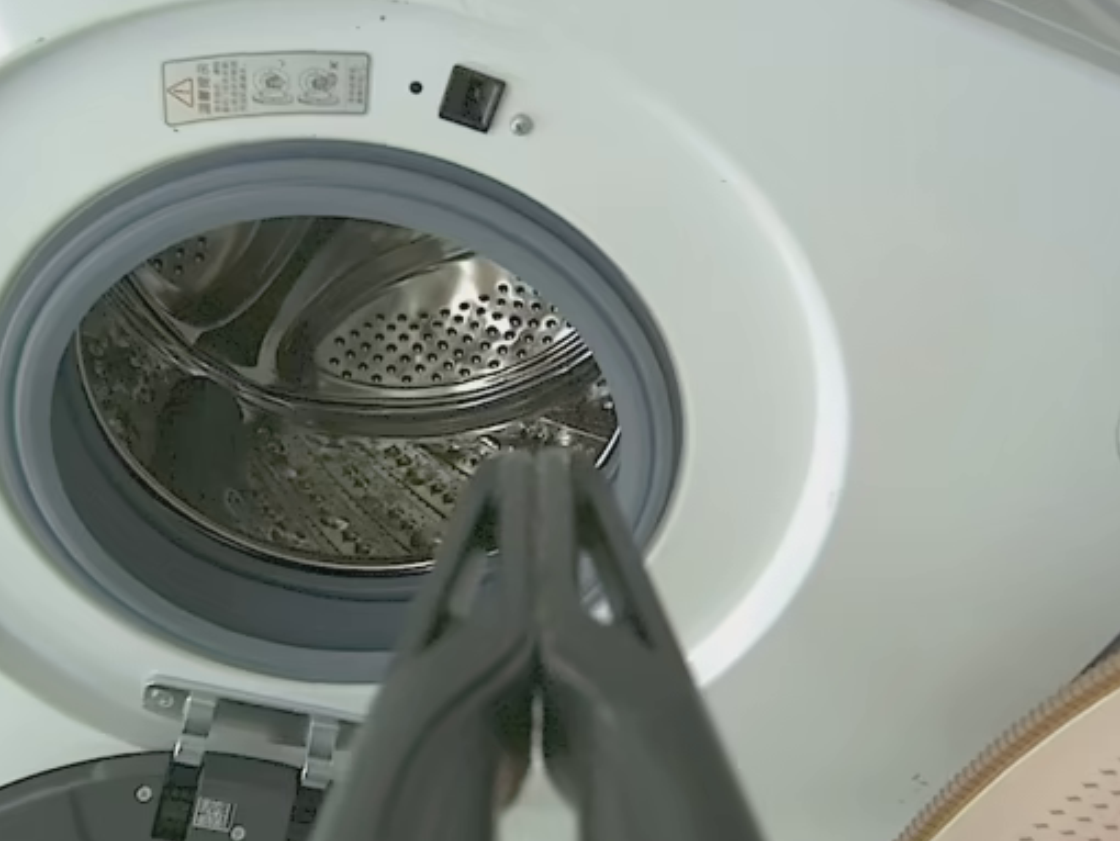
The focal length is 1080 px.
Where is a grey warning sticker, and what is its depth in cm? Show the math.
Location: (269, 80)
Edges: (160, 93), (371, 78)
Size in pixels = √((371 − 160)² + (93 − 78)²) = 212 px
Physical size ≈ 8.2 cm
Distance = focal length × physical size ÷ size in pixels = 1080 × 8.2 ÷ 212 = 41.8 cm
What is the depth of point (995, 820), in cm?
55.1
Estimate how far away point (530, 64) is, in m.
0.417
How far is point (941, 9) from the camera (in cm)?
39.3
